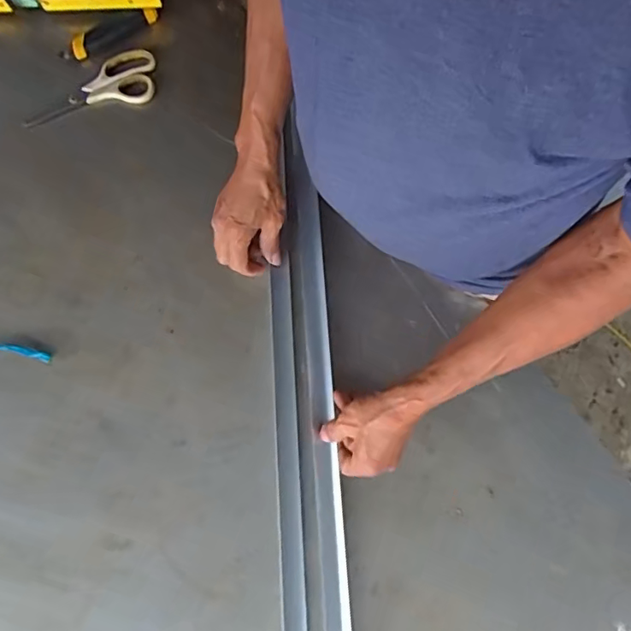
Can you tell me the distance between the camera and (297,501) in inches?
23.51

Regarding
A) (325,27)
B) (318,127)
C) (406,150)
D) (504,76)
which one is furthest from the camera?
(318,127)

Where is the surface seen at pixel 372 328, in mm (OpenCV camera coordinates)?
(68, 16, 642)

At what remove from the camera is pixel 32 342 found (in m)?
0.663

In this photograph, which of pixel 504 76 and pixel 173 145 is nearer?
pixel 504 76

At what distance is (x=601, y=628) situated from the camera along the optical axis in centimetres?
57.1

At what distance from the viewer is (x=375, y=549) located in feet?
1.944

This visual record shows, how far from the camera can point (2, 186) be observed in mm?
678

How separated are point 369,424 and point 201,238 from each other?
1.073 ft

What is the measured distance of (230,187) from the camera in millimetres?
593

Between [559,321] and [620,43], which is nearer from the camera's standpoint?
[620,43]

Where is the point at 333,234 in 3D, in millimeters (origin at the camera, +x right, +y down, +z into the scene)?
(21, -99, 658)

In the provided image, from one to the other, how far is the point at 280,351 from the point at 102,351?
215 mm

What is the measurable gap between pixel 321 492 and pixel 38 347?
38.4 centimetres

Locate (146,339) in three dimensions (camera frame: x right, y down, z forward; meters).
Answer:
(-0.207, 0.029, 0.661)

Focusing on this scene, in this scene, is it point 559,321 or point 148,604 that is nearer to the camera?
point 559,321

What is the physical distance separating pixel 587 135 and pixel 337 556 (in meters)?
0.491

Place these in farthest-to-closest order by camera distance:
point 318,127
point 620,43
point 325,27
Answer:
point 318,127 > point 325,27 > point 620,43

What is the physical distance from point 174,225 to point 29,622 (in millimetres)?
476

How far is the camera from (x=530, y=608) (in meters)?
0.578

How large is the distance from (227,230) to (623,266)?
1.272 ft

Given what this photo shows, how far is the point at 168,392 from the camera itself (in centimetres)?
64.6

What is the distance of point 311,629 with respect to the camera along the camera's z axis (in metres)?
0.570
